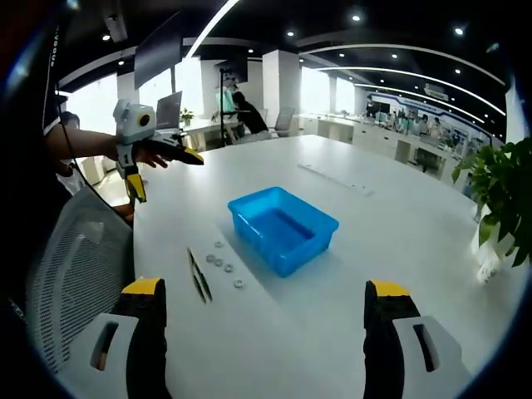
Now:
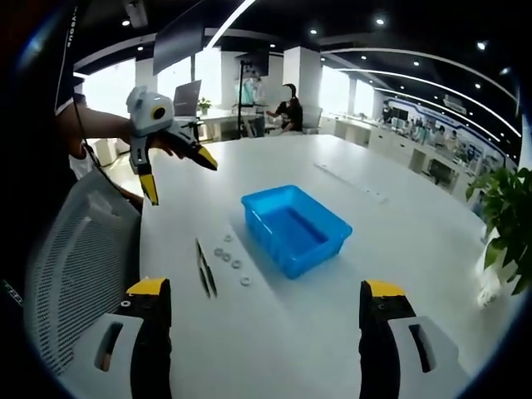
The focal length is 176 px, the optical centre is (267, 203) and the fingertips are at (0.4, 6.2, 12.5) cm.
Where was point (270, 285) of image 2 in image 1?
[263, 285]
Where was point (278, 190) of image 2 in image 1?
[264, 193]
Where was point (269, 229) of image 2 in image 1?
[257, 231]
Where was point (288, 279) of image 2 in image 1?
[279, 278]
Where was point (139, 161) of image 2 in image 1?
[126, 164]
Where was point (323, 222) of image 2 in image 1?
[310, 220]
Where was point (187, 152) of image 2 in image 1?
[172, 155]
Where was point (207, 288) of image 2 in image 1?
[202, 294]
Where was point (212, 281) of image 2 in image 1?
[207, 286]
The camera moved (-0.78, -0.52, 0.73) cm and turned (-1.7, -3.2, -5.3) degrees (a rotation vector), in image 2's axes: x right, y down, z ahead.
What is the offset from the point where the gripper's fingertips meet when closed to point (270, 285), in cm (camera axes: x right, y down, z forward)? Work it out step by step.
Match in image 1: (263, 285)
Lens distortion: small
Without the rotation = (263, 285) rotated by (1.7, 3.2, 5.3) degrees = (266, 278)
Parallax in y = 278 - 285 = -7 px, too small to triangulate
Depth ≈ 22.6 cm
Right of the camera ≈ 0.4 cm
Down from the camera ≈ 11.4 cm
From the fingertips = (right, down, depth) - fingertips = (0.4, 11.4, 22.6) - (0.4, 6.2, 12.5) = (0.0, 5.2, 10.1) cm
If I closed now, would that point be between the fingertips? no
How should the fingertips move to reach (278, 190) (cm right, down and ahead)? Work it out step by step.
Match in image 1: (264, 193)
Lens distortion: small
Without the rotation = (264, 193) rotated by (1.7, 3.2, 5.3) degrees = (275, 188)
Parallax in x = 275 - 278 = -3 px, too small to triangulate
Depth ≈ 35.0 cm
Right of the camera = (x - centre x) × depth / focal length = (278 - 267) × 35.0 / 176 = 2.2 cm
Down from the camera = (y - centre y) × depth / focal length = (190 - 203) × 35.0 / 176 = -2.6 cm
From the fingertips = (right, down, depth) - fingertips = (2.2, -2.6, 35.0) - (0.4, 6.2, 12.5) = (1.8, -8.8, 22.5) cm
If I closed now, would that point be between the fingertips? no
